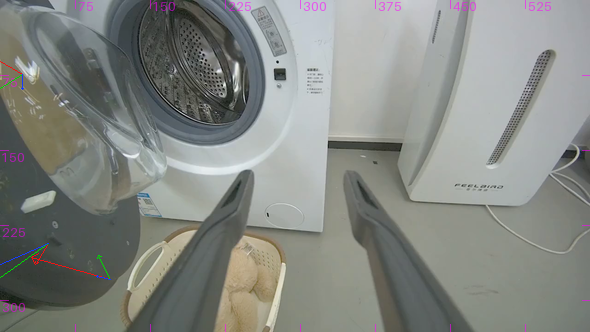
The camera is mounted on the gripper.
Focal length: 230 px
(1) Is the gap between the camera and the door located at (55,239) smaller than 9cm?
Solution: No.
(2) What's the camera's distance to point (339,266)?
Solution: 61.9cm.
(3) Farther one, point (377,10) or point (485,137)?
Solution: Point (377,10).
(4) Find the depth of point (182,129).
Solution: 56.4cm.
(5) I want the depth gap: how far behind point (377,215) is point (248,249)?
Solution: 46.2cm.
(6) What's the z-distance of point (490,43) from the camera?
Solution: 46.3cm.
